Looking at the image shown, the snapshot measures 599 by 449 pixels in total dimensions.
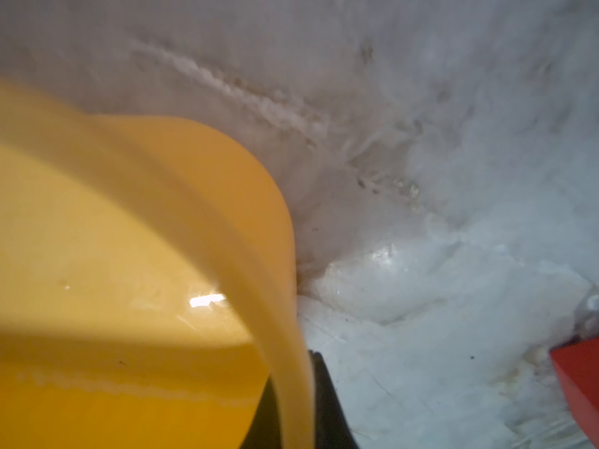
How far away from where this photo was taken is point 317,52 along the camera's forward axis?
79 mm

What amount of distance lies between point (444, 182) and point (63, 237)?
0.156 meters

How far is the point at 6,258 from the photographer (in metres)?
0.114

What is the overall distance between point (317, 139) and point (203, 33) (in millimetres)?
47

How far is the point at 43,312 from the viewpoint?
130 mm

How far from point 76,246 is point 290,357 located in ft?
0.349

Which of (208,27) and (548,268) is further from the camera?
(548,268)

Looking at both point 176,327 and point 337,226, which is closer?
point 337,226

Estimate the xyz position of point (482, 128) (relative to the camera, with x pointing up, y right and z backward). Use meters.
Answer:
(0.030, 0.061, -0.084)

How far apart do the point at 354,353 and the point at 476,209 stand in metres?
0.087

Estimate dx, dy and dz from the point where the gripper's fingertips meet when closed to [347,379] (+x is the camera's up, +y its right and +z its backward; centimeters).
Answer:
(-3.1, 2.6, -4.6)

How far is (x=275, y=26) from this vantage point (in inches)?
3.03

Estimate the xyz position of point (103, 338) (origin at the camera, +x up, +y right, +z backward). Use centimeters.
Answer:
(-5.8, -10.6, -13.6)

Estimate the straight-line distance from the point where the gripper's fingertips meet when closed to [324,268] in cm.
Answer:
3.7

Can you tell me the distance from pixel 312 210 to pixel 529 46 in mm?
81

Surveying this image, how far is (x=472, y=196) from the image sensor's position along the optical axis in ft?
0.307

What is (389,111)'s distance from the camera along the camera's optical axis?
0.084 m

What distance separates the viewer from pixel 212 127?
3.57 inches

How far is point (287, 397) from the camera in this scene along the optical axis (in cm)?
6.8

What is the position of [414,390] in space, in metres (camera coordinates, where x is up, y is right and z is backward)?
(-0.086, 0.064, -0.141)

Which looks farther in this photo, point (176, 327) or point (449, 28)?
point (176, 327)

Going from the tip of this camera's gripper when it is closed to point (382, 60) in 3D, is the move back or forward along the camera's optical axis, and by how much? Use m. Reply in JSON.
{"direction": "back", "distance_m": 0.017}

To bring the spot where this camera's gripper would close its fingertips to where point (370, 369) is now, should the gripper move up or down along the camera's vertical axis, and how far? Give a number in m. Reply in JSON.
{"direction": "down", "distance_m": 0.023}

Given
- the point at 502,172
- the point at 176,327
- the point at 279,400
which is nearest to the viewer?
the point at 279,400

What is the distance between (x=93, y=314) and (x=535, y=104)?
0.203m

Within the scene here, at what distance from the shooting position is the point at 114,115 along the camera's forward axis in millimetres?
91

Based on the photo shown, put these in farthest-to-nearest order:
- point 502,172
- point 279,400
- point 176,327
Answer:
point 176,327, point 502,172, point 279,400
